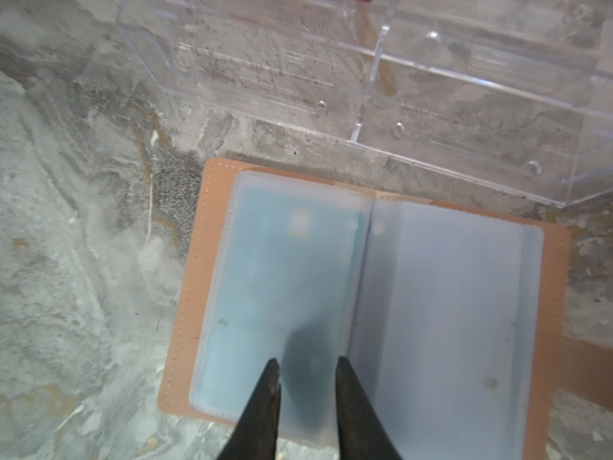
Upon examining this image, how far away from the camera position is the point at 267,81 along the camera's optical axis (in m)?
0.126

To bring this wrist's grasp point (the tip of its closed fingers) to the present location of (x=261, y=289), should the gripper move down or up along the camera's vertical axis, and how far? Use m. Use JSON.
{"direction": "up", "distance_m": 0.026}

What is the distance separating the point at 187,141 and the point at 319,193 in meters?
0.070

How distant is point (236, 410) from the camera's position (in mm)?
106

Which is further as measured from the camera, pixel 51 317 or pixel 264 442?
pixel 51 317

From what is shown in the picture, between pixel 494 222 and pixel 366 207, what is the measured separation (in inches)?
2.21

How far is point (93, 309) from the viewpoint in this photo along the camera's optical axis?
0.122m

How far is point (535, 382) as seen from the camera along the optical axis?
108 millimetres

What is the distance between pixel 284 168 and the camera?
123 mm

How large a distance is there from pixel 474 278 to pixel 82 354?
0.178m

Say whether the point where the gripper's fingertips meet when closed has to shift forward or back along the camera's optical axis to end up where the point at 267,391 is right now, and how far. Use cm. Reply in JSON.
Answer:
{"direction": "back", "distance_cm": 1.9}

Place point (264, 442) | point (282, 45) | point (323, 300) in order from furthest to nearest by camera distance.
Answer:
point (282, 45)
point (323, 300)
point (264, 442)

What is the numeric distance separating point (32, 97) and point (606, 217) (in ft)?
0.924

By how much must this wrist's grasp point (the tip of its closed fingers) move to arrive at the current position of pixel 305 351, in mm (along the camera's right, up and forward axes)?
(-2, 4, 9)

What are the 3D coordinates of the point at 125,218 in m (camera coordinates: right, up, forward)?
(-0.087, 0.005, 0.125)

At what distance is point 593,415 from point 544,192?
9.0 cm

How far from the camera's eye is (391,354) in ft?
0.341

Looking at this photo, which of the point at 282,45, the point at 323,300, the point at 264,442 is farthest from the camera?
the point at 282,45

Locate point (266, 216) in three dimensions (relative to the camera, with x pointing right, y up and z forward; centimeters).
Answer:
(-1.8, 0.6, 11.2)

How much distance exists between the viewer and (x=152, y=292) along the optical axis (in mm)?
121

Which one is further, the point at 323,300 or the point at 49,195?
the point at 49,195

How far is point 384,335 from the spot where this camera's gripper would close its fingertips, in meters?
0.033

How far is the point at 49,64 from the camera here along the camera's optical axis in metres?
0.133

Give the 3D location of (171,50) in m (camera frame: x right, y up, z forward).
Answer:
(-0.068, 0.085, 0.130)

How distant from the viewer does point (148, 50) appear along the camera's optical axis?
0.131m

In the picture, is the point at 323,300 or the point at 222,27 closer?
the point at 323,300

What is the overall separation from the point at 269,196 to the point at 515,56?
0.435 ft
